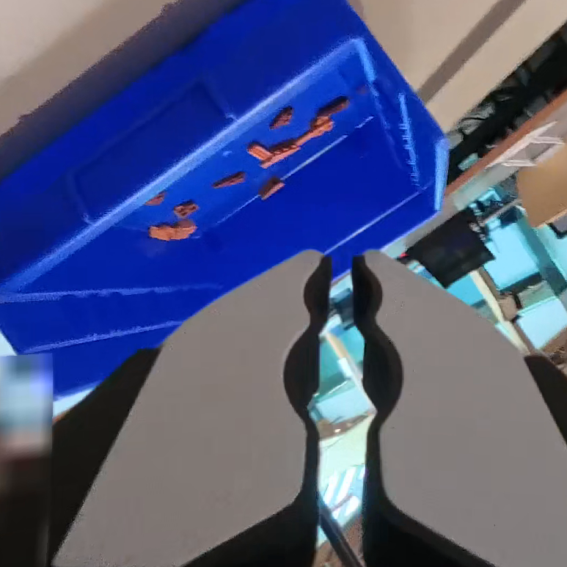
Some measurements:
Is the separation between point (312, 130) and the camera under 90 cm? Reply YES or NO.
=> YES
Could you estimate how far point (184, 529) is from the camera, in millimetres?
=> 69 mm
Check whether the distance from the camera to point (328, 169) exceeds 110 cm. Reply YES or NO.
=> NO
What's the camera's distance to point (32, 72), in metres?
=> 0.239 m
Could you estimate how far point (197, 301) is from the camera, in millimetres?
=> 482 mm
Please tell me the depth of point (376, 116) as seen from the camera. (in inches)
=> 19.8 in
